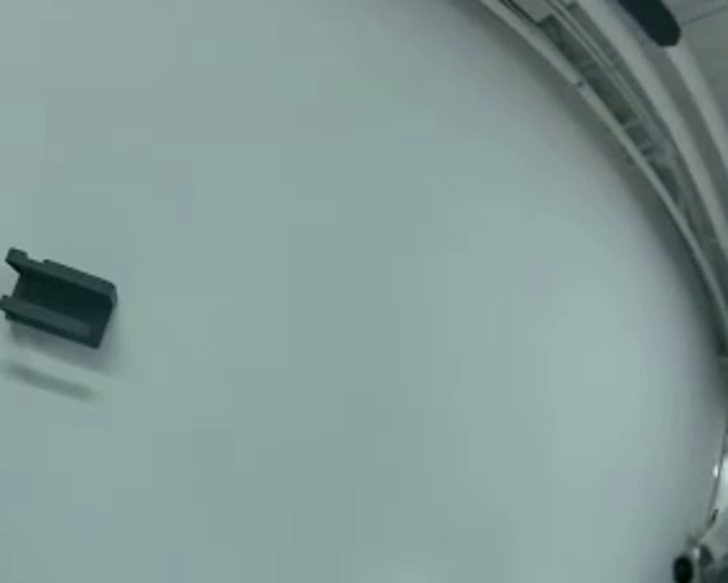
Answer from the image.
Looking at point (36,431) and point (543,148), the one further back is point (543,148).
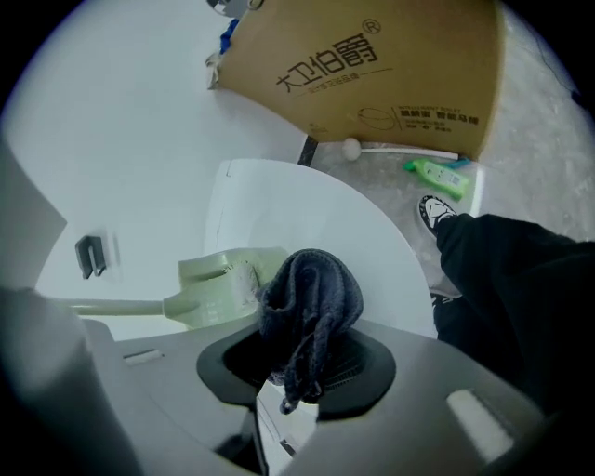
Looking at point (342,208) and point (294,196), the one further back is point (294,196).
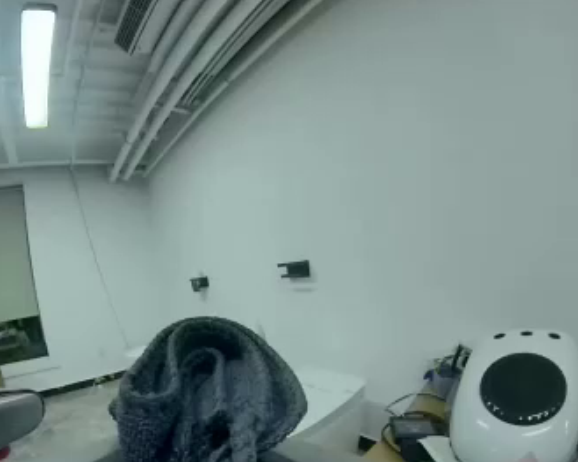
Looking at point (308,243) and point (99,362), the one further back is point (99,362).
